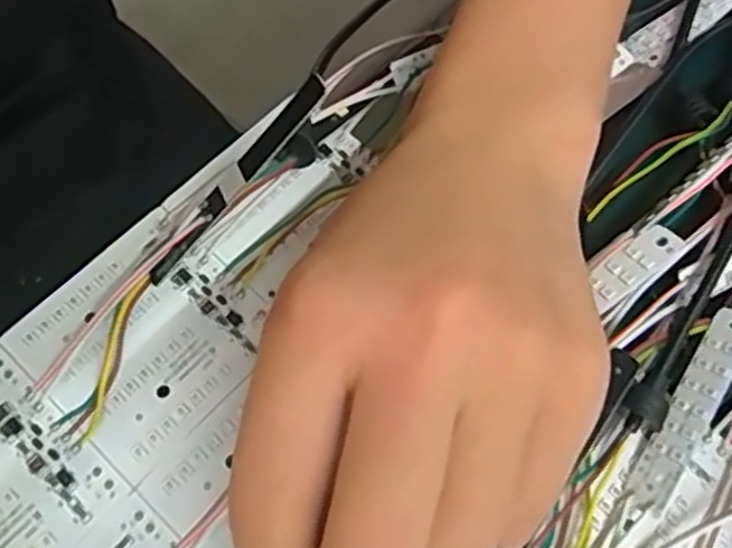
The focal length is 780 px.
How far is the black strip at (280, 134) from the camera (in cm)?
19.6
